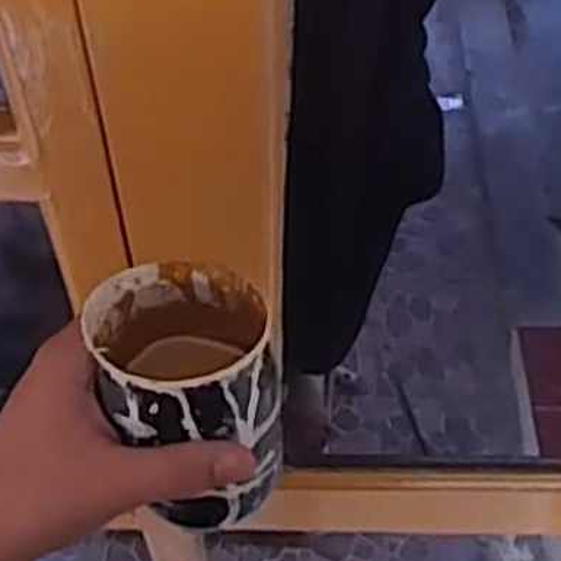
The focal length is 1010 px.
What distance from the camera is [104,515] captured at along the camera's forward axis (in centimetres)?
36.6

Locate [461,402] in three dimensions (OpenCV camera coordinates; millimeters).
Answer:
(375, 254, 2140)

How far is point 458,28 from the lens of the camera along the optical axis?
2.798m

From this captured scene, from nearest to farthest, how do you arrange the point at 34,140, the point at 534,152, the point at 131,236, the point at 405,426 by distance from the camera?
the point at 34,140 < the point at 131,236 < the point at 405,426 < the point at 534,152

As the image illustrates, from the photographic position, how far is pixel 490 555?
192.2 centimetres

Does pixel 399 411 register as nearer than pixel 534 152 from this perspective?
Yes

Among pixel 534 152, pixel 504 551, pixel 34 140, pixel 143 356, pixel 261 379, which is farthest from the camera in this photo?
pixel 534 152

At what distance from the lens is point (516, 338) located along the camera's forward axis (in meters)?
2.195

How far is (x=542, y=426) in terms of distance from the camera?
6.728ft

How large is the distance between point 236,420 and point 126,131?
0.160 metres

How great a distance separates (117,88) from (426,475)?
1.748 feet

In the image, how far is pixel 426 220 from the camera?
252.2 centimetres

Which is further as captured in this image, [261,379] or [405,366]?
[405,366]

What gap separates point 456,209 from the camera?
247.5 centimetres

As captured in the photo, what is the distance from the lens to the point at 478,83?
2701 millimetres

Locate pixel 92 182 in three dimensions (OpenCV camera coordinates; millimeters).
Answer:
(-93, -48, 491)

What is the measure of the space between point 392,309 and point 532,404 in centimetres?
39.1

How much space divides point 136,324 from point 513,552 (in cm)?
167.1

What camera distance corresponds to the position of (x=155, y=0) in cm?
38.9

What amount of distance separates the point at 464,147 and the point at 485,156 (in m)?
0.068

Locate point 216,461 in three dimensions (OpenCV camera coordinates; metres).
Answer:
(-0.023, 0.063, 0.359)

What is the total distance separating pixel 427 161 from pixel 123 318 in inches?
25.92

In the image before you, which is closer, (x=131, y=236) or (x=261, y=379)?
(x=261, y=379)
